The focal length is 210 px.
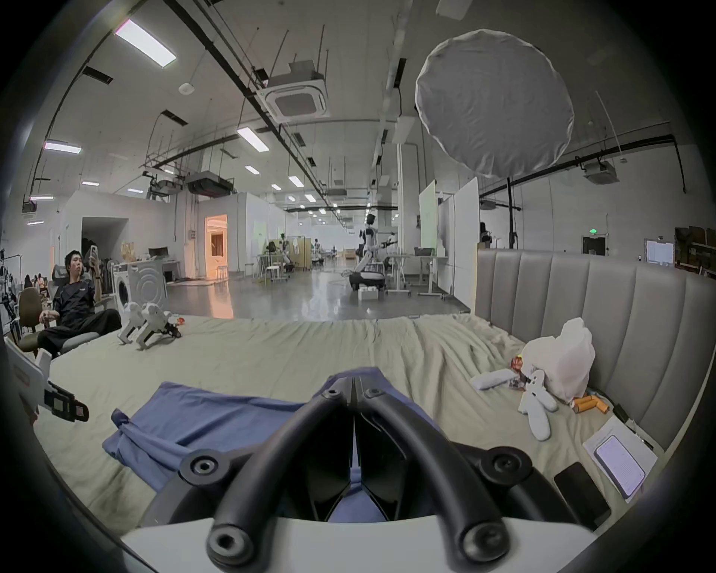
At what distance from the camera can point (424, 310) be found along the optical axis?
9.254 ft

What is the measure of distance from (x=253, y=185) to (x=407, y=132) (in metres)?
5.587

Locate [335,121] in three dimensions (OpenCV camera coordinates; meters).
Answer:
(-0.648, -4.741, 4.847)

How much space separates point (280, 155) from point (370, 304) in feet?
19.133

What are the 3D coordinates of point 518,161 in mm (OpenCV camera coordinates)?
(840, -659, 769)

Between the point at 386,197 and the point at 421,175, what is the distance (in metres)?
1.702

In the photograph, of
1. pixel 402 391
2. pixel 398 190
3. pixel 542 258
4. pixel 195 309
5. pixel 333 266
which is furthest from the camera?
pixel 333 266

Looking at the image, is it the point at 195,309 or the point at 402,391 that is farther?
the point at 195,309

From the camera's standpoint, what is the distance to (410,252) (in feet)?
17.599

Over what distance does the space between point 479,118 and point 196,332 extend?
1704 mm

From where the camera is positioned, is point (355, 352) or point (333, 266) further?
point (333, 266)

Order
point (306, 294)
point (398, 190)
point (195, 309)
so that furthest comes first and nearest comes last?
point (398, 190) → point (306, 294) → point (195, 309)

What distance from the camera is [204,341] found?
70.8 cm

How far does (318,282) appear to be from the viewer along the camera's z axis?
17.016 feet

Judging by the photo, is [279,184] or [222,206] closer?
[222,206]

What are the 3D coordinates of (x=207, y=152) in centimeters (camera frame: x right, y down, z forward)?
(-482.1, -430.6, 472.4)

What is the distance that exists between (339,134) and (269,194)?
338.2 cm

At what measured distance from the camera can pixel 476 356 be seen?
23.24 inches

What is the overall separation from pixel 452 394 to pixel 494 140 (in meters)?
1.159

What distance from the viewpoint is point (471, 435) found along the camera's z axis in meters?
0.304

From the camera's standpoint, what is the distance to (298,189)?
23.281 feet

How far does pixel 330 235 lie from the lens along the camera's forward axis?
6.928 m

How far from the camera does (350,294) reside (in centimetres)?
391.8
